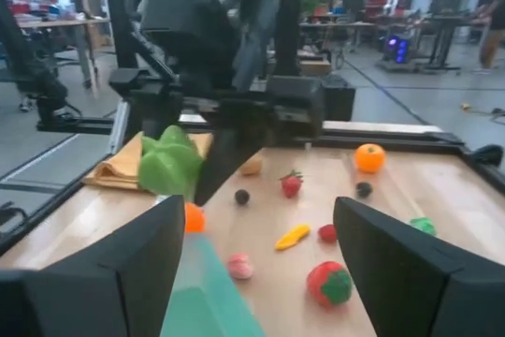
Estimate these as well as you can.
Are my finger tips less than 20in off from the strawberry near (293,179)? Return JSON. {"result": true}
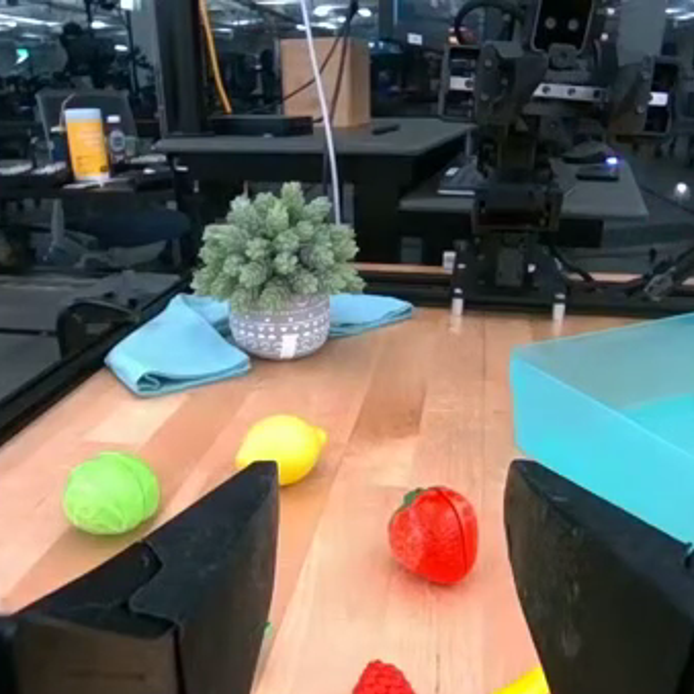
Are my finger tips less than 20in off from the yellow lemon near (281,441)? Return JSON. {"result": true}
